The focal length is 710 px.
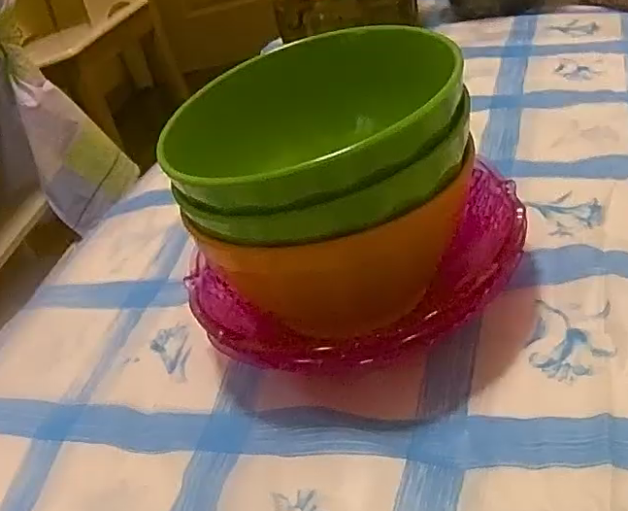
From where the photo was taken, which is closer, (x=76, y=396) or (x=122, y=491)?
(x=122, y=491)

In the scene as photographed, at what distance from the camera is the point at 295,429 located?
1.146 ft

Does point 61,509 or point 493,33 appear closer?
point 61,509

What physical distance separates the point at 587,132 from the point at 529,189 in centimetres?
9.3

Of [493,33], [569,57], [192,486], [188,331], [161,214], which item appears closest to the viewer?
[192,486]

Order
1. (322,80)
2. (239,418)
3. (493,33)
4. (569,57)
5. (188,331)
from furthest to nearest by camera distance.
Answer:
(493,33) > (569,57) > (188,331) > (322,80) > (239,418)

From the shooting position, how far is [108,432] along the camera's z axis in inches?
15.32

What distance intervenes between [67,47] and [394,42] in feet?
4.876

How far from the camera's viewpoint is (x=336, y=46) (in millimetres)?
401

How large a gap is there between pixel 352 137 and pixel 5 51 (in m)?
0.782

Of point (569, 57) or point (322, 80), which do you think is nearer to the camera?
point (322, 80)

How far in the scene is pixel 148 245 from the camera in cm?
54.6

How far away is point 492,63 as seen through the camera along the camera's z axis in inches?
25.92

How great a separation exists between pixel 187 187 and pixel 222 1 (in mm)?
2137

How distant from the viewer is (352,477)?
31.5 cm

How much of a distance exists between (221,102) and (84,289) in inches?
8.11

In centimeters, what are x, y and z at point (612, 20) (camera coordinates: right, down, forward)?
(29.6, -25.8, 69.2)

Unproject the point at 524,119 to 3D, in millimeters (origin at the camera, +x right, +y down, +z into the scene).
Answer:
(160, -111, 549)

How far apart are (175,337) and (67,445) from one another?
0.308 feet

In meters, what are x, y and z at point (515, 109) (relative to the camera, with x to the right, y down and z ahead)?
(0.158, -0.122, 0.568)

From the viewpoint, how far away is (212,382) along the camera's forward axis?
0.397 meters

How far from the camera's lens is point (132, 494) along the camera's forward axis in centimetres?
34.7

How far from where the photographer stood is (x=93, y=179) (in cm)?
108.0
